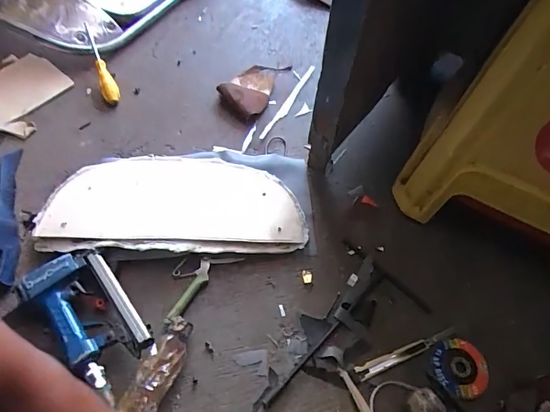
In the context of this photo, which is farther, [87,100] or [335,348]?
[87,100]

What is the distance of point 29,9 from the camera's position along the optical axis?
77.7cm

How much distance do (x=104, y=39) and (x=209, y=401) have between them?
76.1 cm

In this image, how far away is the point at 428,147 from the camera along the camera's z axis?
2.136 feet

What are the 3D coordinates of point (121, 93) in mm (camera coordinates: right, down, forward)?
(-318, -234, 801)

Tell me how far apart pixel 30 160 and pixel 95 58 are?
0.802 feet

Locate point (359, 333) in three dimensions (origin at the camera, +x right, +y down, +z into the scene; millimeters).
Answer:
(131, 197, 597)

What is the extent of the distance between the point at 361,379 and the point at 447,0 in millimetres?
619

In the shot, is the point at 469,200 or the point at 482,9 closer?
the point at 469,200

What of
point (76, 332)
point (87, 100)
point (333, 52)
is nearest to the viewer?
point (76, 332)

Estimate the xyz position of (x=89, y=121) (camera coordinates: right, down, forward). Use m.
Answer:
(-0.366, -0.167, 0.763)

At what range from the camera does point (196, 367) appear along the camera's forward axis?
0.561m

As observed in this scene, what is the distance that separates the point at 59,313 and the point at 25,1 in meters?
0.645

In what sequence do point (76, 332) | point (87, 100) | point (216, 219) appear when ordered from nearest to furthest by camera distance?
point (76, 332), point (216, 219), point (87, 100)

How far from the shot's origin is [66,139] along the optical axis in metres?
0.740

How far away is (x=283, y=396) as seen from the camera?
0.549m

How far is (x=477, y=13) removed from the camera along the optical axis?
71.5cm

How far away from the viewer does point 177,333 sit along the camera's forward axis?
0.548 metres

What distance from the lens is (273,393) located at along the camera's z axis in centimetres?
55.1

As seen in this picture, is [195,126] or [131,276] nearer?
[131,276]

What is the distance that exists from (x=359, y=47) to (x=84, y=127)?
53.1 cm

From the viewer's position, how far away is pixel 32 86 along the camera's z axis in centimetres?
78.1

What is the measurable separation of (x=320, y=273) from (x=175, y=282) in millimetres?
237
